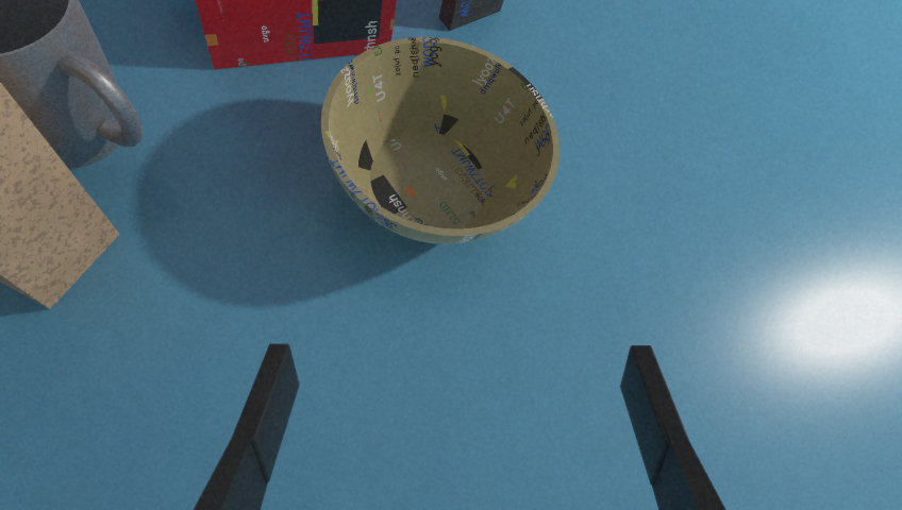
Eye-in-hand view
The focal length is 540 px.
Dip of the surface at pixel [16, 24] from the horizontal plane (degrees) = 88 deg
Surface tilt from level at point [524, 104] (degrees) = 76 deg
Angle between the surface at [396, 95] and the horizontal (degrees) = 62 deg
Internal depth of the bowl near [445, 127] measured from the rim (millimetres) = 54 mm
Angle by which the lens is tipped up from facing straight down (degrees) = 27 deg
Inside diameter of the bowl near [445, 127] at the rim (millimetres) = 126 mm
